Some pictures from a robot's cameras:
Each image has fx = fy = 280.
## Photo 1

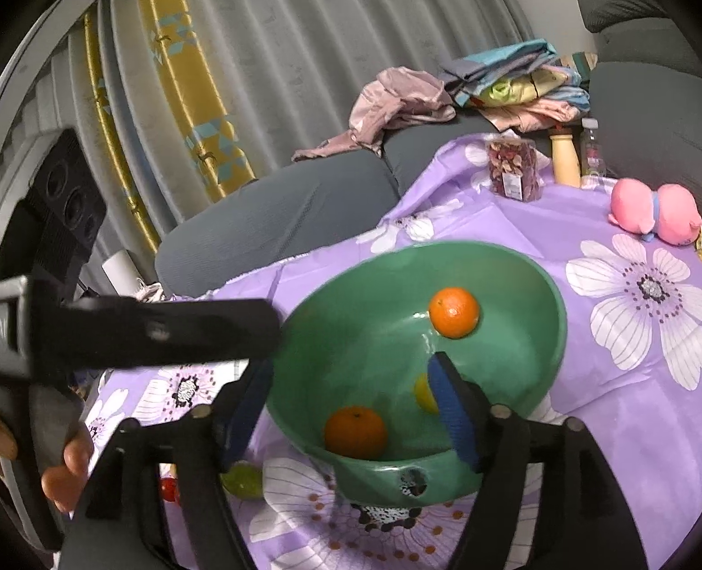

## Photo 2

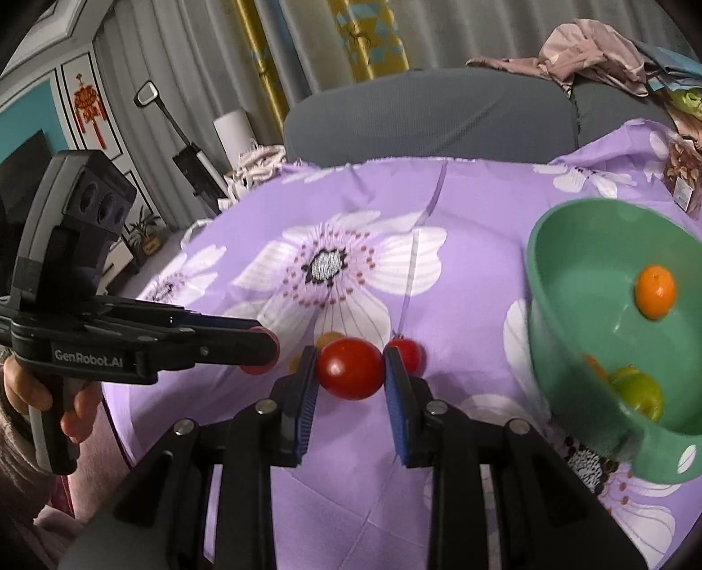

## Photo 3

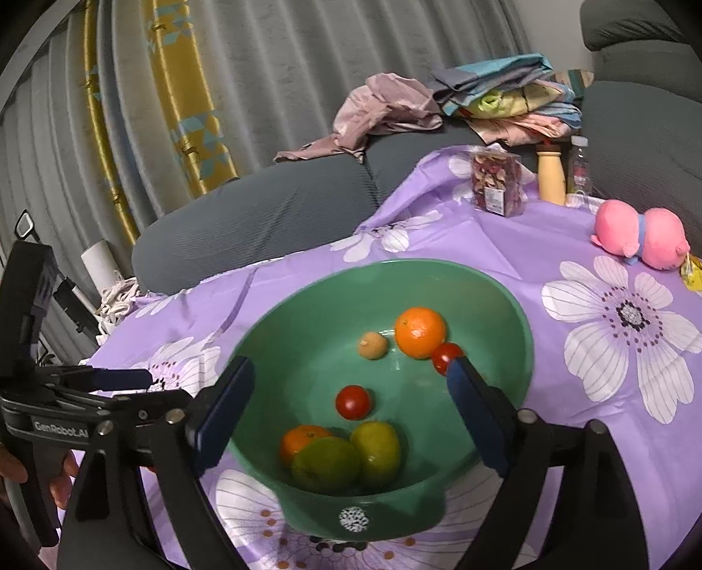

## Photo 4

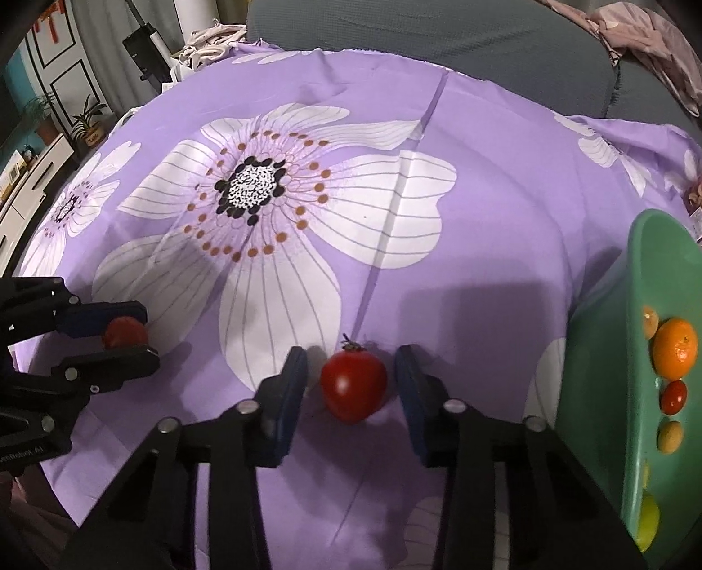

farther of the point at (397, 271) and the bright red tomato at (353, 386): point at (397, 271)
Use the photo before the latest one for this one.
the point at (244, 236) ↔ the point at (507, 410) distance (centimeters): 65.9
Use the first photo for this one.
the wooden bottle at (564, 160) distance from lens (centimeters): 42.1
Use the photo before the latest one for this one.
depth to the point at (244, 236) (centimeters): 63.2
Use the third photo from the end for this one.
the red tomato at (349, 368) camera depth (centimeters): 10.3
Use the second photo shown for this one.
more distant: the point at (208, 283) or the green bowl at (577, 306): point at (208, 283)
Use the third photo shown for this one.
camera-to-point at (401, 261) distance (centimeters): 24.3
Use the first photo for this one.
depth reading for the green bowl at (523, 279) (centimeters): 17.4
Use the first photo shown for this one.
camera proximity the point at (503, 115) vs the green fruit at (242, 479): green fruit at (242, 479)
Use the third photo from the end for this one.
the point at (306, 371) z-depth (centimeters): 9.9
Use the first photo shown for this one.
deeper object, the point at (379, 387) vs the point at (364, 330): point at (364, 330)
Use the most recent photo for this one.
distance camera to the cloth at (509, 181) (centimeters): 14.3
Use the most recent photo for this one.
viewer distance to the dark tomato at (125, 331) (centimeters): 10.1
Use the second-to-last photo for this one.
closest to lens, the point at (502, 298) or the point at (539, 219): point at (502, 298)
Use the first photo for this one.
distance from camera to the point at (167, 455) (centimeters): 5.9
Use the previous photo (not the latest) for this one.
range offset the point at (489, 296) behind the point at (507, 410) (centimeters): 10.8
